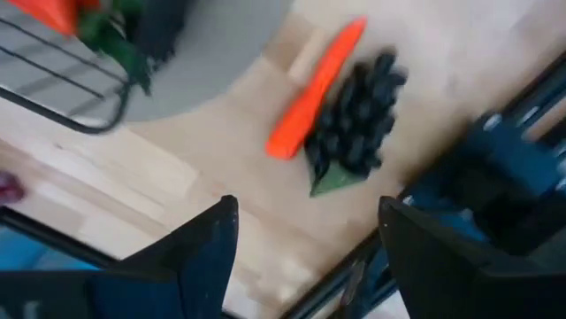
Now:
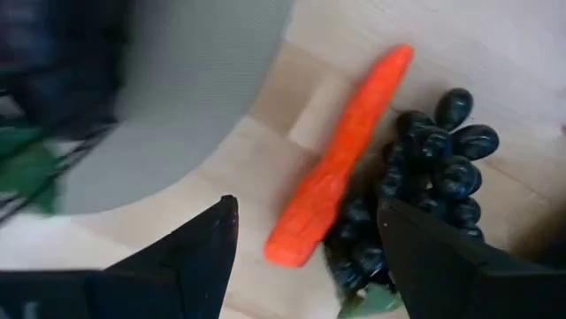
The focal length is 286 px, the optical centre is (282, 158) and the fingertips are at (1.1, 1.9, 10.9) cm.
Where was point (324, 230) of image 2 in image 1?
[304, 135]
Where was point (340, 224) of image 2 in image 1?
[316, 130]
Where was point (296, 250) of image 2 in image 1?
[286, 148]
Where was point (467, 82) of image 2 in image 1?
[397, 45]
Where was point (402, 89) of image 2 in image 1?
[359, 46]
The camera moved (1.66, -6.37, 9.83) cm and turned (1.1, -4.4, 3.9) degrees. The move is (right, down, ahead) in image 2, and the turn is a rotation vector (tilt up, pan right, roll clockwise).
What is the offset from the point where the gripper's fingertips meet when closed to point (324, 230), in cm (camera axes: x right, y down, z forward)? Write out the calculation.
Match in image 1: (304, 135)
Lens distortion: small
Without the rotation = (304, 135) rotated by (-1.1, 4.4, -3.9) degrees = (325, 138)
Disparity in y = 138 - 230 = -92 px
Pixels from centre = 138 - 158 = -20 px
Depth = (focal length * move down - pixels from centre * move ahead) / disparity = (286 * (-6.37) - (-20) * 9.83) / (-92) = (-1821.82 - (-196.6)) / (-92) = -1625.22 / (-92) = 17.7 cm
Right of the camera = (x - centre x) * depth / focal length = (324 - 282) * 17.7 / 286 = 2.6 cm
Down from the camera = (y - centre y) * depth / focal length = (230 - 158) * 17.7 / 286 = 4.5 cm
From the fingertips = (right, down, depth) - fingertips = (2.6, 4.5, 17.7) - (1.1, 1.9, 10.9) = (1.5, 2.6, 6.8) cm
Between the fingers? no
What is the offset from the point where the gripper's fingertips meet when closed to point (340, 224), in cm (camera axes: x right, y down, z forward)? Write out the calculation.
Match in image 1: (316, 130)
Lens distortion: small
Without the rotation = (316, 130) rotated by (-1.1, 4.4, -3.9) degrees = (337, 132)
Disparity in y = 132 - 224 = -92 px
Pixels from centre = 132 - 158 = -26 px
Depth = (focal length * move down - pixels from centre * move ahead) / disparity = (286 * (-6.37) - (-26) * 9.83) / (-92) = (-1821.82 - (-255.58)) / (-92) = -1566.24 / (-92) = 17.0 cm
Right of the camera = (x - centre x) * depth / focal length = (340 - 282) * 17.0 / 286 = 3.4 cm
Down from the camera = (y - centre y) * depth / focal length = (224 - 158) * 17.0 / 286 = 3.9 cm
From the fingertips = (right, down, depth) - fingertips = (3.4, 3.9, 17.0) - (1.1, 1.9, 10.9) = (2.3, 2.0, 6.1) cm
Between the fingers? no
